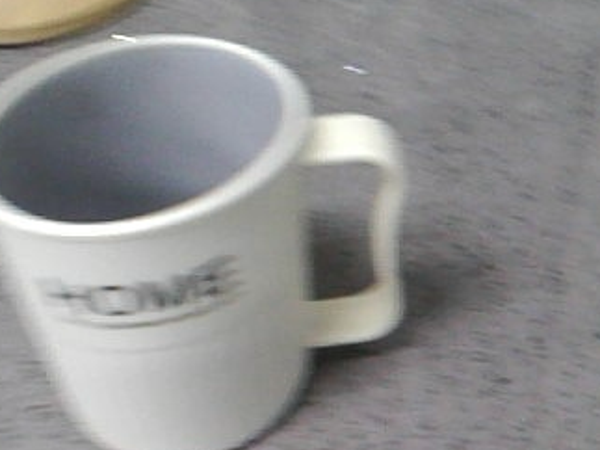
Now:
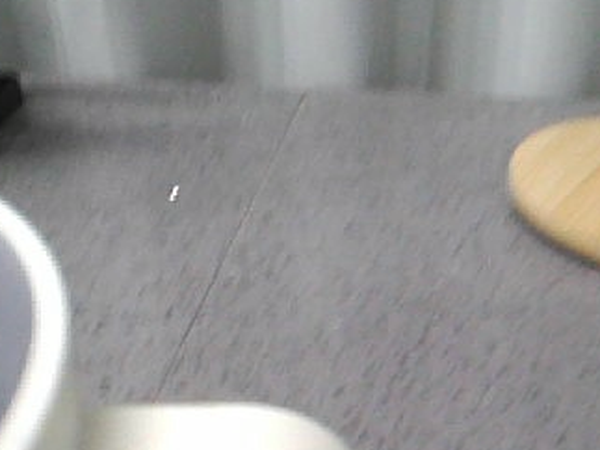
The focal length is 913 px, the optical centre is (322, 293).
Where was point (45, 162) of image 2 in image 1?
out of view
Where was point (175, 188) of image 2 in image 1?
out of view
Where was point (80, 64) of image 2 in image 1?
out of view
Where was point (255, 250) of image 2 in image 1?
out of view
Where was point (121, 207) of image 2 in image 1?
out of view
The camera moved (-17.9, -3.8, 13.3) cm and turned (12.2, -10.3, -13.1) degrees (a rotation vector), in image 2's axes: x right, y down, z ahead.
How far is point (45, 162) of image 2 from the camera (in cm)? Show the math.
In image 1: out of view, so can't triangulate
Estimated depth ≈ 42.7 cm
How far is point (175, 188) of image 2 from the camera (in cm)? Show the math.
In image 1: out of view, so can't triangulate
Estimated depth ≈ 40.5 cm
